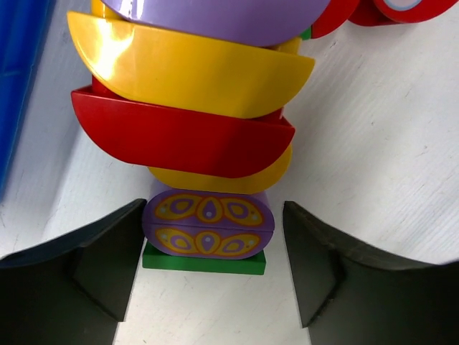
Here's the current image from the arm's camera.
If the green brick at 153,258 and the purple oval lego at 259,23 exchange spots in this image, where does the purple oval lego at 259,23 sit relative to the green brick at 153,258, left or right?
Left.
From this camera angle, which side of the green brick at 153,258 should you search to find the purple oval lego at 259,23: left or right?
Right.
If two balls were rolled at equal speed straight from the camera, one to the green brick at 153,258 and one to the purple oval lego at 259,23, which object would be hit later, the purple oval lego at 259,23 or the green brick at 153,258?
The green brick.
